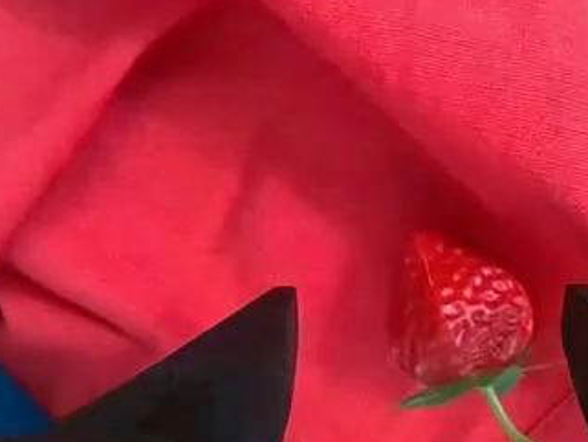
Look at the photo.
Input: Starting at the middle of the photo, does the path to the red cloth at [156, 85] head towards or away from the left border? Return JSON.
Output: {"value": "towards"}
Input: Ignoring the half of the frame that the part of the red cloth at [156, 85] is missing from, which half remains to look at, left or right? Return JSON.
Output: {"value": "left"}
